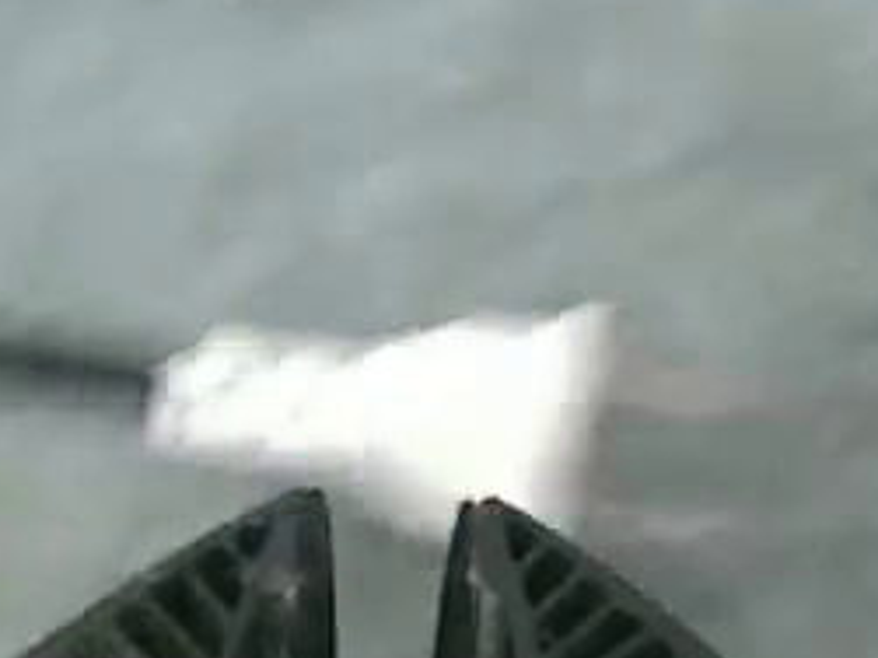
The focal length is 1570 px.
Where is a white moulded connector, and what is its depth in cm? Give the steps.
Position in the image: (470, 411)
Opposite edges: (152, 447), (595, 417)
Size in pixels = √((595 − 152)² + (447 − 417)²) = 444 px
Actual size ≈ 4.5 cm
Depth = focal length × actual size / size in pixels = 1570 × 4.5 / 444 = 15.9 cm
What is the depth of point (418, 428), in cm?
14.7
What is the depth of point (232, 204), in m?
0.157
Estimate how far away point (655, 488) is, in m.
0.162
